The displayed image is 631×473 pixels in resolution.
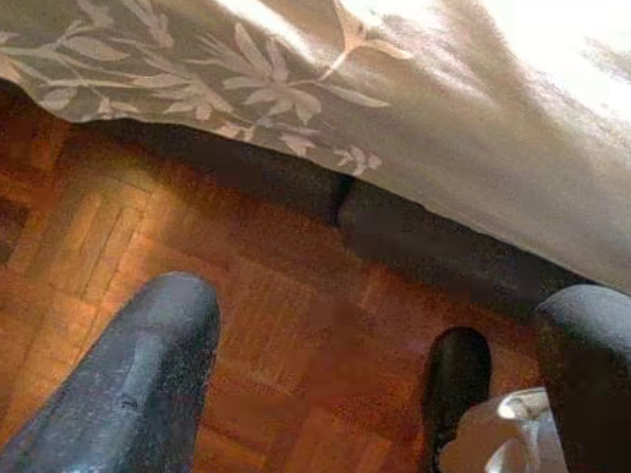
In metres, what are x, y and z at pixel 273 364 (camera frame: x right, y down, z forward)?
(-0.051, 0.156, 0.701)

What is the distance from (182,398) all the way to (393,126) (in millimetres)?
258

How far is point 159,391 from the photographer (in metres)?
0.068

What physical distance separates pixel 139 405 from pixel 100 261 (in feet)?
2.302

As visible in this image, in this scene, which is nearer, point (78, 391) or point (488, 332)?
point (78, 391)

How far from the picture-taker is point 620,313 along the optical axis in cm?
8.3

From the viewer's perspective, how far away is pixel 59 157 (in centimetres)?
73.8

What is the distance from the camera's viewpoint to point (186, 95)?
1.269 ft

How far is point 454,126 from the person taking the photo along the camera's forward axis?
29.7cm

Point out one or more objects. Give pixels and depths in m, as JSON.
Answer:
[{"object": "parquet floor", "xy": [42, 266], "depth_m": 0.724}]

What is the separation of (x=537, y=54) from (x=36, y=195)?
0.649 meters

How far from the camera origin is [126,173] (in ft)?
2.395

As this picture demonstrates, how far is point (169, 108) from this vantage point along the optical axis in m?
0.414

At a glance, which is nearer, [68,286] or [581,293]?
[581,293]

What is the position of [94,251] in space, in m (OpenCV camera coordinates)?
(-0.272, 0.019, 0.723)

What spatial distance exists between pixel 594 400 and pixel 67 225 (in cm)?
73.3

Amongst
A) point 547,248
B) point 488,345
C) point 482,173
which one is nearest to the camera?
point 482,173

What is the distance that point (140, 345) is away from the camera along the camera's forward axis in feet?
0.237
